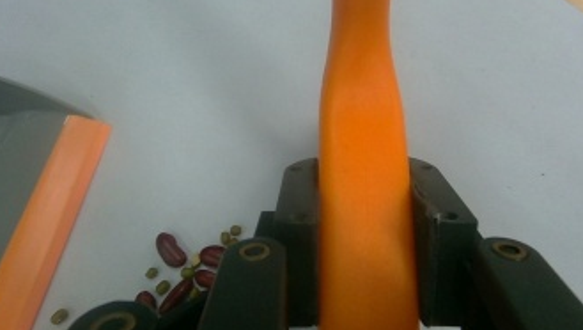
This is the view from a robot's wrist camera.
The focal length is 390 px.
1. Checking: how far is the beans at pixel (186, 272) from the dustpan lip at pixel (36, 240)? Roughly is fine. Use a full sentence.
The distance of the beans at pixel (186, 272) from the dustpan lip at pixel (36, 240) is about 6 centimeters.
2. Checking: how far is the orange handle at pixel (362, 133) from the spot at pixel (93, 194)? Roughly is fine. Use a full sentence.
The distance of the orange handle at pixel (362, 133) from the spot at pixel (93, 194) is about 13 centimeters.
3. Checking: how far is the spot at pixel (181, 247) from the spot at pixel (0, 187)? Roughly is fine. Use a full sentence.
The distance of the spot at pixel (181, 247) from the spot at pixel (0, 187) is about 8 centimeters.
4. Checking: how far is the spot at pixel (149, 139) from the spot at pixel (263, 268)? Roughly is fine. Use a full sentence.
The distance of the spot at pixel (149, 139) from the spot at pixel (263, 268) is about 13 centimeters.
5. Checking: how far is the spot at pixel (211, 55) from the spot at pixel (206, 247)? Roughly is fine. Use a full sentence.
The distance of the spot at pixel (211, 55) from the spot at pixel (206, 247) is about 9 centimeters.
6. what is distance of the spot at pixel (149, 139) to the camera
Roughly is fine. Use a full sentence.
The spot at pixel (149, 139) sits 18 centimeters from the camera.
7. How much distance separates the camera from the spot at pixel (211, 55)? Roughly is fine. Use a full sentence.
The depth of the spot at pixel (211, 55) is 19 centimeters.
